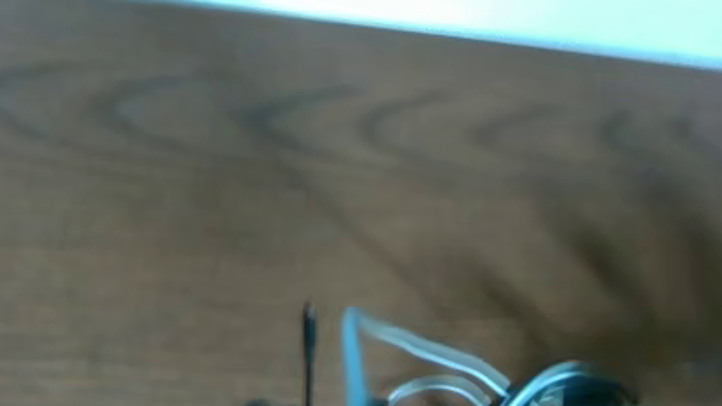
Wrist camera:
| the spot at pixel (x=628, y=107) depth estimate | 580 millimetres |
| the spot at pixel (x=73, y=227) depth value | 367 millimetres |
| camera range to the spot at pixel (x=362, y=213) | 441 millimetres |
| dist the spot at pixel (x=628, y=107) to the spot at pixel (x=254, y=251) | 404 millimetres |
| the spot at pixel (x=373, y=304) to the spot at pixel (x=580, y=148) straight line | 259 millimetres |
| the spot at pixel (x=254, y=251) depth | 402 millimetres |
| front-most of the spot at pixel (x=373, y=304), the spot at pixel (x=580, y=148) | the spot at pixel (x=373, y=304) |
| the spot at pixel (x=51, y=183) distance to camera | 372 millimetres |
